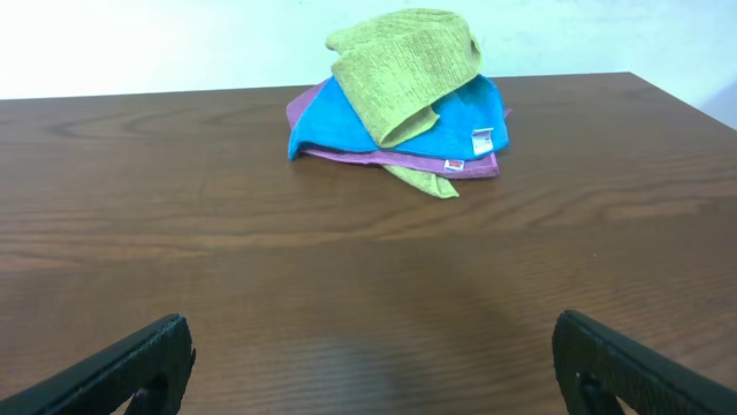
[INFO] the purple cloth at pixel column 404, row 160 z distance from camera: 387 mm
[INFO] the point at column 555, row 105 vs the blue cloth at pixel column 334, row 127 nearer camera: The blue cloth at pixel column 334, row 127
[INFO] far object the point at column 108, row 103 vs the point at column 665, row 259: The point at column 108, row 103
